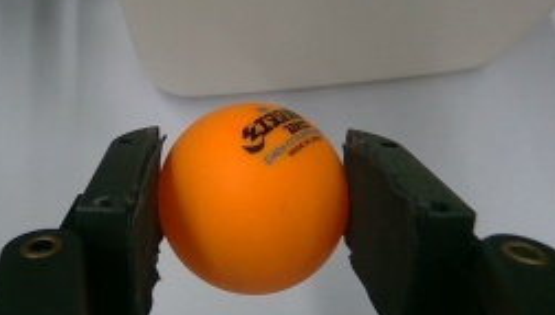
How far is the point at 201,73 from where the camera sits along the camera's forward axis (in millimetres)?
271

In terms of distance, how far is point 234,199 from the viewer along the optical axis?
74 mm

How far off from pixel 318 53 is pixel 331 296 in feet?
0.45

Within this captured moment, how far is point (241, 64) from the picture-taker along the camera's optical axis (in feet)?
0.88

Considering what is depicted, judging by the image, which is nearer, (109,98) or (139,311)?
(139,311)

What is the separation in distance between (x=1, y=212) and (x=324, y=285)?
195 mm

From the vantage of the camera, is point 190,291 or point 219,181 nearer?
point 219,181

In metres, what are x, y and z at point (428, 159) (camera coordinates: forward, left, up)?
(0.321, -0.094, -0.001)

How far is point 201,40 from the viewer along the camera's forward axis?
0.778 ft

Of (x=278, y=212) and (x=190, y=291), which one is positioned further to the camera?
(x=190, y=291)

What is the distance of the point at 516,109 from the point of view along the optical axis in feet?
1.13

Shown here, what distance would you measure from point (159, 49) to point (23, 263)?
0.20 m

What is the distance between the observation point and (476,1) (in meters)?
0.25

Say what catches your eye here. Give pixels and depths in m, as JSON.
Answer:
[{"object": "orange ball", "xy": [249, 197], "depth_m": 0.074}]

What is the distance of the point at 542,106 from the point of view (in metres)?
0.35

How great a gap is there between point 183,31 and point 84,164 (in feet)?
0.37

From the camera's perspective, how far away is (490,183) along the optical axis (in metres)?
0.32

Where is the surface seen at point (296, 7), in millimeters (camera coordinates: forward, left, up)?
(222, -8, 69)
